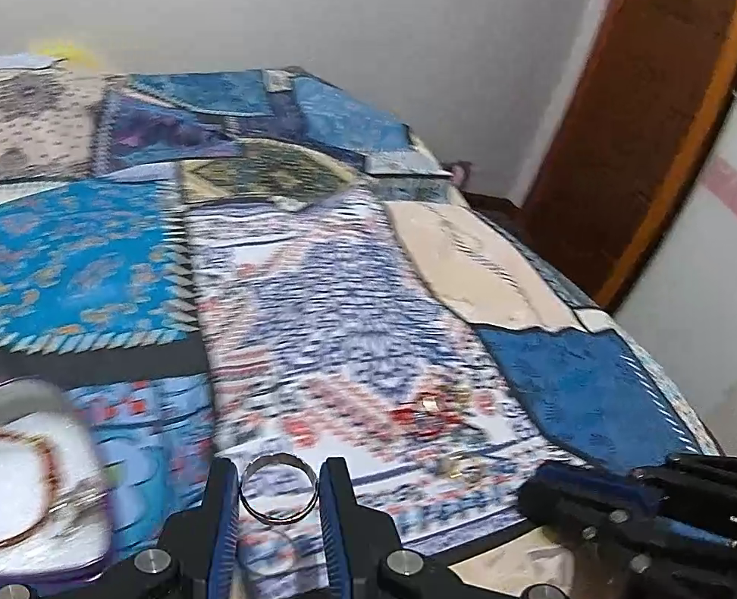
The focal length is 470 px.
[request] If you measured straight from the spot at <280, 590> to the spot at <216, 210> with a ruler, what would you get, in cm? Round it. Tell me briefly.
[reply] approx 30 cm
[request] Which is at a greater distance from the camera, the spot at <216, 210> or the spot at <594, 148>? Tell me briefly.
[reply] The spot at <594, 148> sits farther back.
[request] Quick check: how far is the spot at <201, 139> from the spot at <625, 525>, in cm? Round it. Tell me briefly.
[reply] They're about 68 cm apart.
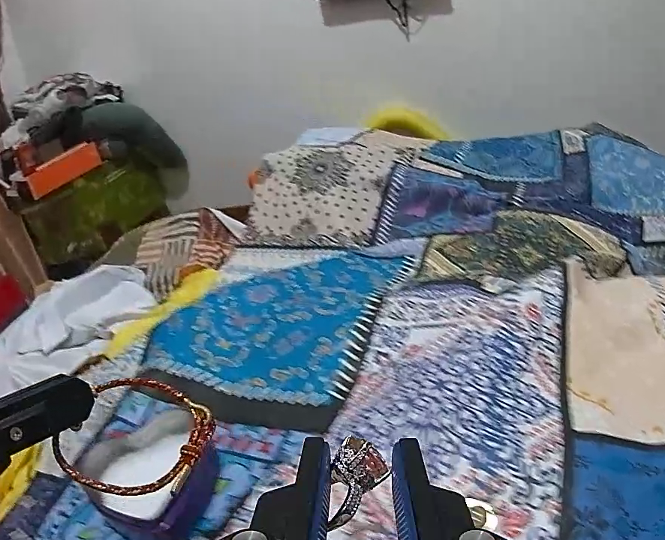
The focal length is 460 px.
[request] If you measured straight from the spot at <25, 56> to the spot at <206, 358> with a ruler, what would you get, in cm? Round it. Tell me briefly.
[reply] approx 225 cm
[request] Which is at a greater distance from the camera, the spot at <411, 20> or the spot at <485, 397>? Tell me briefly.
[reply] The spot at <411, 20> sits farther back.
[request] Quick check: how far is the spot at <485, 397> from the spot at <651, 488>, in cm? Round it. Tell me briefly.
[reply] They're about 11 cm apart.
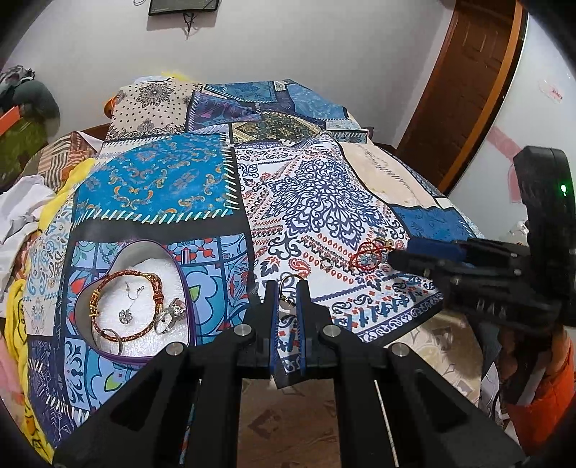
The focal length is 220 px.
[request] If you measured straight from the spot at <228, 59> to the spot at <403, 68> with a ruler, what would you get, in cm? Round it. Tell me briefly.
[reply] approx 148 cm
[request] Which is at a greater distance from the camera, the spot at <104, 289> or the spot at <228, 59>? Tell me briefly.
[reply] The spot at <228, 59> sits farther back.
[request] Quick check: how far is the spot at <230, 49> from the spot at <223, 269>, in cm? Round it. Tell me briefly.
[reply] They're about 142 cm apart.
